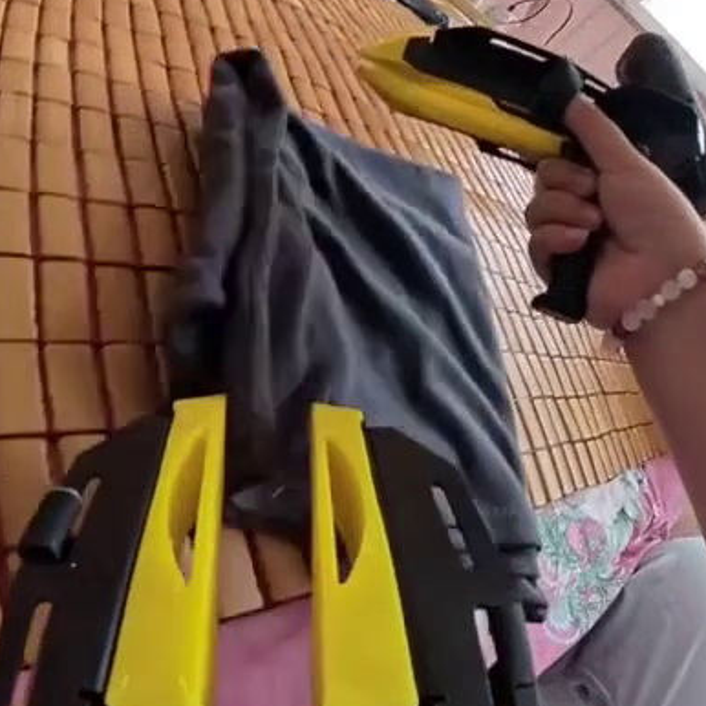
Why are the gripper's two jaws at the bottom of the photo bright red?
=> They aren't red; the jaws are bright yellow.
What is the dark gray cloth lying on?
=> The dark gray cloth is lying on the tan tiled mat.
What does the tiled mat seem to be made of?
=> Bamboo or wood pieces
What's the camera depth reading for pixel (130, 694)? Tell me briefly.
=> Pixel (130, 694) appears at a camera distance of 0.054 m.
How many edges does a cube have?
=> Twelve
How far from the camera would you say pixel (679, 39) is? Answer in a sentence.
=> From the viewpoint of this photo, pixel (679, 39) is 1.515 m away.
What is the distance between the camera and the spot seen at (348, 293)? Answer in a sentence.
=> In this image, the depth of the spot seen at (348, 293) is roughly 0.276 m.
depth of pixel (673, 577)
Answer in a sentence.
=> By my estimate, pixel (673, 577) is 0.380 m from the camera.
